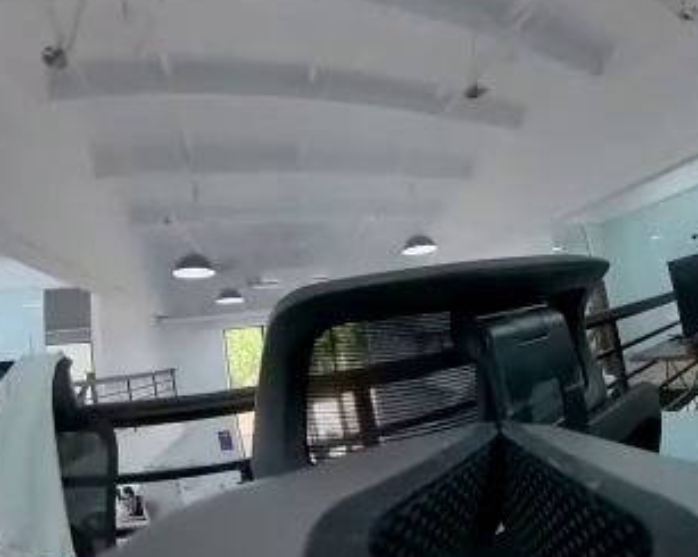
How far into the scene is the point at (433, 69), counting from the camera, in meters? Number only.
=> 3.281
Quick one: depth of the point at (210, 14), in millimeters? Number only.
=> 2660
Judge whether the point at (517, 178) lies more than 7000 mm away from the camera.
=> Nope
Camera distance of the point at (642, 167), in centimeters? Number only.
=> 217.9
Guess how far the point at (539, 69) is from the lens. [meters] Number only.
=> 2.791
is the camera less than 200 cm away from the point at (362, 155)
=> Nope
